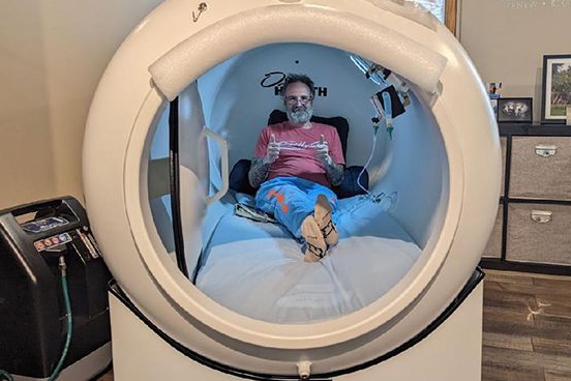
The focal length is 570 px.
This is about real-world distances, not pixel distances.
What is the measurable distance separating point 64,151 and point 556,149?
1911 mm

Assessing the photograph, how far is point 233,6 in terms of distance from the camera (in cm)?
110

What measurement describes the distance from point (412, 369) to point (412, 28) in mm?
719

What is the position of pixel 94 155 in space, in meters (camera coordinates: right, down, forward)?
(-0.38, -0.07, 1.14)

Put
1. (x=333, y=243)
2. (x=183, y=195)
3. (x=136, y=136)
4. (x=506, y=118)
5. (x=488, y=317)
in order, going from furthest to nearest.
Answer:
(x=506, y=118) → (x=488, y=317) → (x=333, y=243) → (x=183, y=195) → (x=136, y=136)

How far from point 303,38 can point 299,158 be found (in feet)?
3.21

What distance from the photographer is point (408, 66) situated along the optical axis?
3.45 ft

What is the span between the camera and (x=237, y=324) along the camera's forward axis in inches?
44.2

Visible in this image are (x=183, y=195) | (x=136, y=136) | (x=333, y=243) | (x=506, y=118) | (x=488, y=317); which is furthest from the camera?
(x=506, y=118)

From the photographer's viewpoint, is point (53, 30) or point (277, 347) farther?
point (53, 30)

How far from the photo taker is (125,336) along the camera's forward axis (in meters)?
1.28

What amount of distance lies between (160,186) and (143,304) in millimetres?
314

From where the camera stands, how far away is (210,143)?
202cm

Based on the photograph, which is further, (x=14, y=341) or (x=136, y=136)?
(x=14, y=341)

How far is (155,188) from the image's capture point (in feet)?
4.53

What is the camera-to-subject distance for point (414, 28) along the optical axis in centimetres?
111

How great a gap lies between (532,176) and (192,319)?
5.79 feet

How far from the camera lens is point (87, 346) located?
154 centimetres

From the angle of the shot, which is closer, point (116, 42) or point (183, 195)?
point (183, 195)

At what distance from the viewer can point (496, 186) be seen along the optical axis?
1.16m

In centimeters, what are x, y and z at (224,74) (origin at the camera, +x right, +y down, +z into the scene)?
(-23, -44, 215)

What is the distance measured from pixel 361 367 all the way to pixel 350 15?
728 millimetres

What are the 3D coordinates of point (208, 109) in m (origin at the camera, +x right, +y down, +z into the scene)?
(-0.28, -0.30, 2.10)
